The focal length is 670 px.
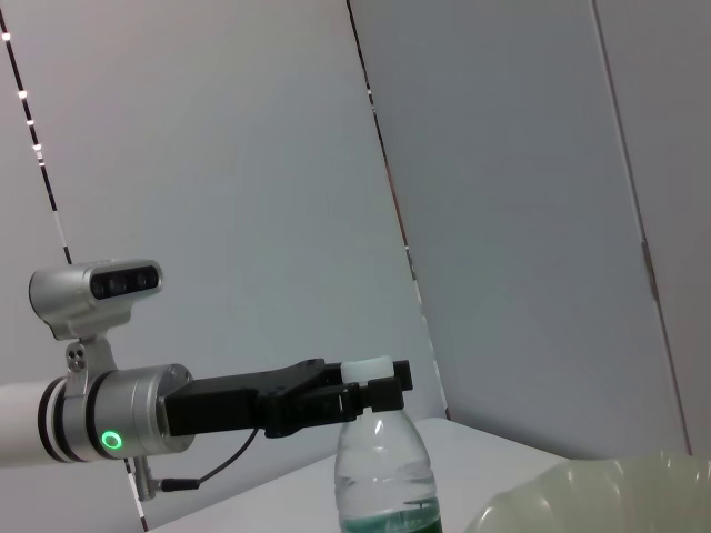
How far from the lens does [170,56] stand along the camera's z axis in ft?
2.58

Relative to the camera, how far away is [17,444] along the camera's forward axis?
16.30 inches

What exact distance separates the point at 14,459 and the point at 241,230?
0.43 metres

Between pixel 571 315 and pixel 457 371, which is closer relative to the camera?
pixel 571 315

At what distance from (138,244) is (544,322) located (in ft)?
1.50

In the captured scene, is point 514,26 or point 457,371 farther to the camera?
point 457,371

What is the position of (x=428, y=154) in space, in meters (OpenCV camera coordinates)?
(0.077, -0.134, 0.794)

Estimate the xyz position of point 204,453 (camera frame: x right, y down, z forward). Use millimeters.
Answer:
(-187, 220, 801)

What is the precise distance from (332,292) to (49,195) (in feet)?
1.13

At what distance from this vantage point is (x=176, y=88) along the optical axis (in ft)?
2.59

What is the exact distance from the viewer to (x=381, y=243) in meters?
0.89

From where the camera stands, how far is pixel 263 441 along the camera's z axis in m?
0.83

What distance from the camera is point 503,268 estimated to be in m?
0.72

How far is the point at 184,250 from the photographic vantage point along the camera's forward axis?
792 millimetres

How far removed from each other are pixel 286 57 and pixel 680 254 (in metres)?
0.53

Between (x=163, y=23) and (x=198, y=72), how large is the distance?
65 millimetres

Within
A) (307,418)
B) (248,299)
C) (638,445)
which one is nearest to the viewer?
(307,418)

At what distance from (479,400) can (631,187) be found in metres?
0.38

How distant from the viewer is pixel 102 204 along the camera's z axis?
759 millimetres

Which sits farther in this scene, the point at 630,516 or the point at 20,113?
the point at 20,113

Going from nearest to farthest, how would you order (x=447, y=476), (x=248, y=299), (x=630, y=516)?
1. (x=630, y=516)
2. (x=447, y=476)
3. (x=248, y=299)

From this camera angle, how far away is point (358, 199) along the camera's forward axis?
0.88 metres

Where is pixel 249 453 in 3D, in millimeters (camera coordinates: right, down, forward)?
(-138, 226, 821)
